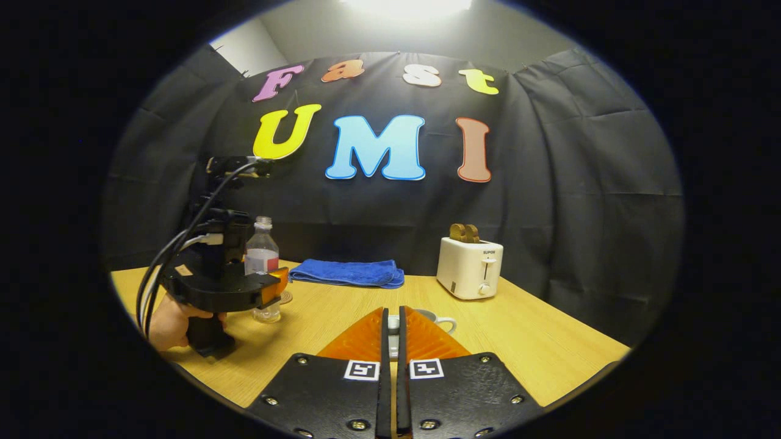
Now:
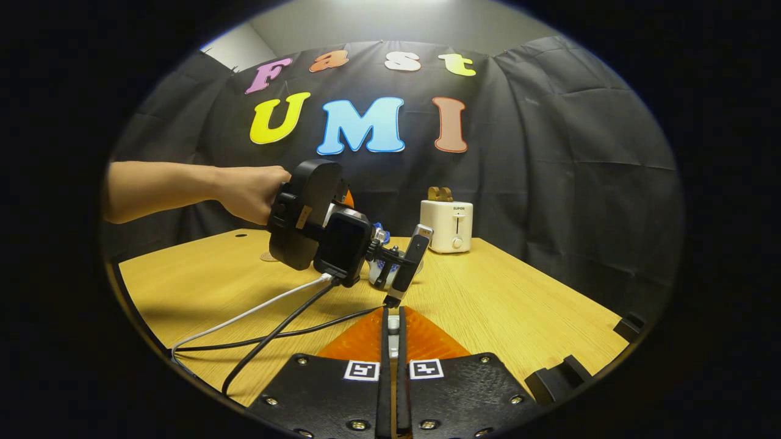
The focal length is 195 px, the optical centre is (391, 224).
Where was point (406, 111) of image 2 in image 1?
[427, 133]
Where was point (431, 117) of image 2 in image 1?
[453, 140]
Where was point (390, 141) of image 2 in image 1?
[408, 167]
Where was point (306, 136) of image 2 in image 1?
[314, 155]
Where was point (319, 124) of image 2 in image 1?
[329, 142]
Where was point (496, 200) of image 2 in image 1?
[520, 235]
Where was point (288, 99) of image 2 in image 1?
[297, 110]
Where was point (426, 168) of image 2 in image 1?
[446, 200]
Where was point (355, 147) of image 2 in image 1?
[369, 173]
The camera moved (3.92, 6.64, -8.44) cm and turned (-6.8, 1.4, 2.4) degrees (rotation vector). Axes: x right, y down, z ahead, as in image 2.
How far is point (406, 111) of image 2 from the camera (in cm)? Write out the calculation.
Same point in image 1: (427, 133)
Lens distortion: too large to triangulate
Estimated depth ≈ 69.5 cm
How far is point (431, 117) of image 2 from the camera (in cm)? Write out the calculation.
Same point in image 1: (453, 140)
Lens distortion: too large to triangulate
Estimated depth ≈ 70.5 cm
